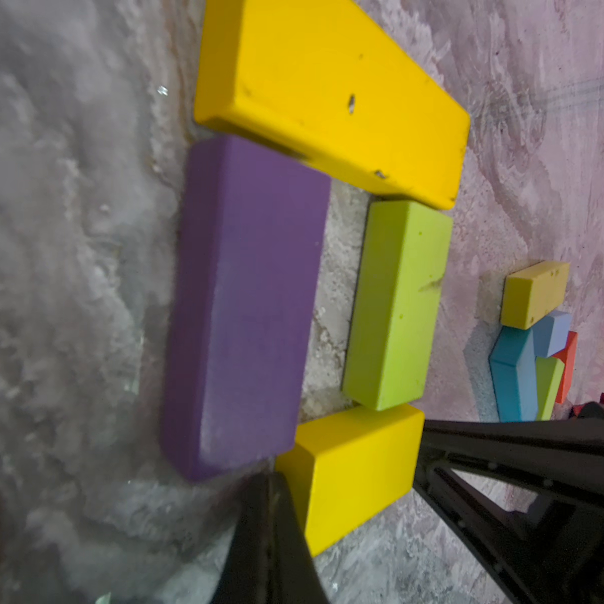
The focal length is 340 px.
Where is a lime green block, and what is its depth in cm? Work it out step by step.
Pixel: (408, 231)
Edge pixels: (380, 409), (413, 201)
Apparent size = sqrt((413 - 380)^2 + (409 - 201)^2) = 211 px
Real size: about 5.9 cm
Distance from the camera = focal length * real size / apparent size = 340 * 5.9 / 211 = 9.5 cm
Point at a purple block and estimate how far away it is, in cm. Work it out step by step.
Pixel: (257, 200)
Edge pixels: (227, 470), (261, 146)
Apparent size = sqrt((261 - 227)^2 + (470 - 146)^2) = 326 px
Real size: about 6.0 cm
Distance from the camera = focal length * real size / apparent size = 340 * 6.0 / 326 = 6.3 cm
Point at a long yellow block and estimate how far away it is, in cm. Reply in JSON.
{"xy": [307, 82], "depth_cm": 6.6}
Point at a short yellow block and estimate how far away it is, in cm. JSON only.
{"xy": [535, 286], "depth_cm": 19.9}
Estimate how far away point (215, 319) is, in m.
0.062
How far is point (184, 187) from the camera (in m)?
0.070
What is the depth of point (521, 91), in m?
0.176
